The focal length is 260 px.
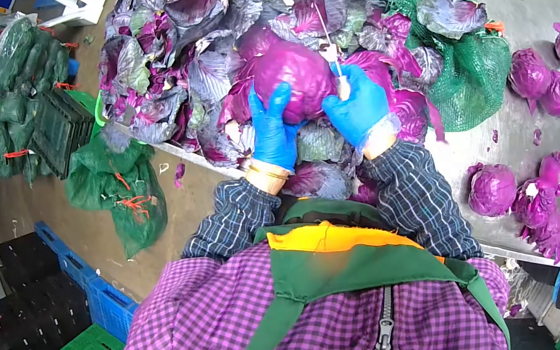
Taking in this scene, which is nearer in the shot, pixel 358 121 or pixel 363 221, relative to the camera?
pixel 358 121

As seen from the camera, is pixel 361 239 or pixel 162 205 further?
pixel 162 205

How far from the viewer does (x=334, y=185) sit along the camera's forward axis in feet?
1.647

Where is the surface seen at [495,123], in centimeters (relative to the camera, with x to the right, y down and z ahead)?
(51.9, -11.4, 44.5)

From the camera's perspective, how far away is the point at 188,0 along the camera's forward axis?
1.522 ft

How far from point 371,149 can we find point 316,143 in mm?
198

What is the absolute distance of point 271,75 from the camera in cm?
32.4

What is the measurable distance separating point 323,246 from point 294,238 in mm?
31

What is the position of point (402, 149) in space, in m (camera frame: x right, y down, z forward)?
(0.143, -0.029, 0.275)

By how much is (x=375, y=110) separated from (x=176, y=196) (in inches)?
56.94

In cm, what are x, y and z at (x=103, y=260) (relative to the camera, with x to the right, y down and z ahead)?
(-148.2, 73.8, 167.1)

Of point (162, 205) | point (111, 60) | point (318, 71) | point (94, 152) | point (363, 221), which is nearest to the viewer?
point (318, 71)

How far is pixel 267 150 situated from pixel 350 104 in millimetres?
126

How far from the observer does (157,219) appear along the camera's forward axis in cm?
142.7

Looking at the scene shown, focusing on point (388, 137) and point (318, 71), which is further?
point (318, 71)

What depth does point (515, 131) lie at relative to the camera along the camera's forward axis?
43.7 centimetres

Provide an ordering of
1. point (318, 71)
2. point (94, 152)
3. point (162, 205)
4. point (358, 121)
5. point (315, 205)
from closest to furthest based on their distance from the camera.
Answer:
point (358, 121) → point (318, 71) → point (315, 205) → point (94, 152) → point (162, 205)

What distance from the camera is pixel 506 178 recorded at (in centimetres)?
37.1

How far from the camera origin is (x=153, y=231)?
134.2cm

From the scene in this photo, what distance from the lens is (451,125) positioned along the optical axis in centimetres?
41.8

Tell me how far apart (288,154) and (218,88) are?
1.003 ft

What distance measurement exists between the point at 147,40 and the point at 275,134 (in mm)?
519

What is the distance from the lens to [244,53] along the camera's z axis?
46.7 cm
